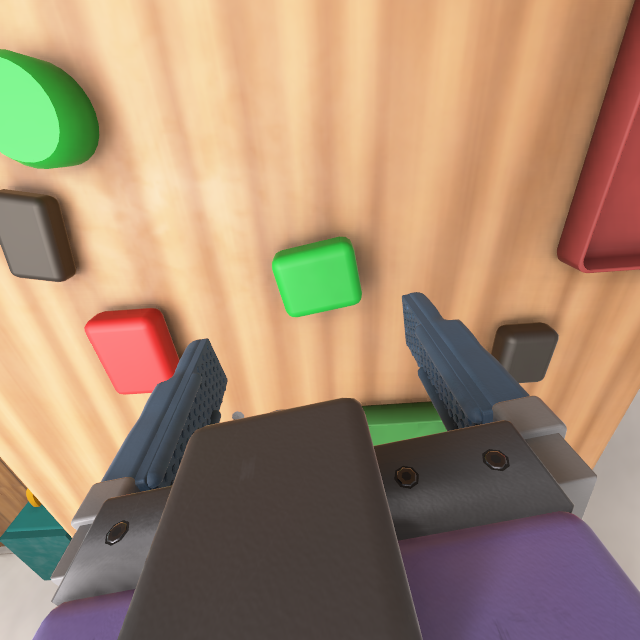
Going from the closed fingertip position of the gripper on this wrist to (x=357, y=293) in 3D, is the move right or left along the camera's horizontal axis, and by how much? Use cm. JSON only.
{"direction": "right", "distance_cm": 3.2}

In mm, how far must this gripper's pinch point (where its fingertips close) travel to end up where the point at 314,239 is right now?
105

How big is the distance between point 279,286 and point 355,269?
0.056 m

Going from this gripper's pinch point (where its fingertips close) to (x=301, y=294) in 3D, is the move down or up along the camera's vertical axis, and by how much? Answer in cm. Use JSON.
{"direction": "up", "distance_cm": 2.8}

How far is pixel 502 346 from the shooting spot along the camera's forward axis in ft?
0.872

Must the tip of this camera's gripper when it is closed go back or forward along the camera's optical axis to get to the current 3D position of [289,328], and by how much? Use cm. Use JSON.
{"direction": "forward", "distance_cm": 11.7}

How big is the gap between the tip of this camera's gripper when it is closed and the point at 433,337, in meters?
0.063

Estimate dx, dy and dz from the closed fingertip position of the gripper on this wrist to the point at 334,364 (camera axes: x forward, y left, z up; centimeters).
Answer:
(13.7, -1.9, -3.2)

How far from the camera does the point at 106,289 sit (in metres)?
0.253

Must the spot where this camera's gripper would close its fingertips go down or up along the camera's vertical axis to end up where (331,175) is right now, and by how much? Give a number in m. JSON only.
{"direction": "up", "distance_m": 0.108}

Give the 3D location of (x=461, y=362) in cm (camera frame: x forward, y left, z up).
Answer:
(10.1, -4.5, -1.4)

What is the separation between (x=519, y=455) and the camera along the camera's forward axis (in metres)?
0.062

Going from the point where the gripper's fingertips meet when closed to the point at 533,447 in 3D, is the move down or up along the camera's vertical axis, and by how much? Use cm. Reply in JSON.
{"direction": "down", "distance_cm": 2.0}

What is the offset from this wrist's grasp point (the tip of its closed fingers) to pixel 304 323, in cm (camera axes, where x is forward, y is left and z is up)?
(11.4, 0.8, 0.7)

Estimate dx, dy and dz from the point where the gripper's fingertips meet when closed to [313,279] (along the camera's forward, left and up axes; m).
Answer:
(0.064, -0.001, 0.039)

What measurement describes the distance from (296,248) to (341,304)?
5.2 centimetres

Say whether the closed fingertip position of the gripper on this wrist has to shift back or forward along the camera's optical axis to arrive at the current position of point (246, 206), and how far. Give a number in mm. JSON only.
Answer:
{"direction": "forward", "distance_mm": 66}

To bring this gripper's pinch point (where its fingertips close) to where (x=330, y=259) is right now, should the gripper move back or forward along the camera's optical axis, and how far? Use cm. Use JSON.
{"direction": "forward", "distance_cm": 5.7}

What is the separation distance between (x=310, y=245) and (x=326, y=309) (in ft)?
0.157

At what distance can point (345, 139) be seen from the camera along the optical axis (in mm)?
204
